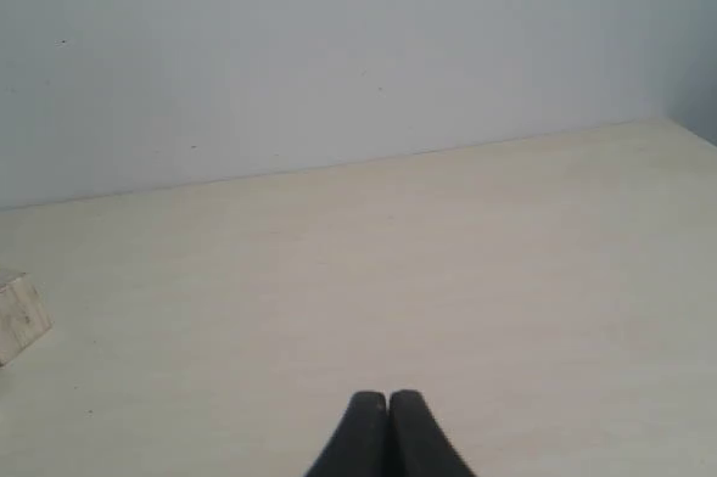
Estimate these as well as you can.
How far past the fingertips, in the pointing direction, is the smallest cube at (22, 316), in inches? 11.9in
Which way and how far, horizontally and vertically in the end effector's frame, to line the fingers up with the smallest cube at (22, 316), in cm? Left 25.9cm, then down 11.5cm
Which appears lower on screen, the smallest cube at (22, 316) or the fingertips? The fingertips
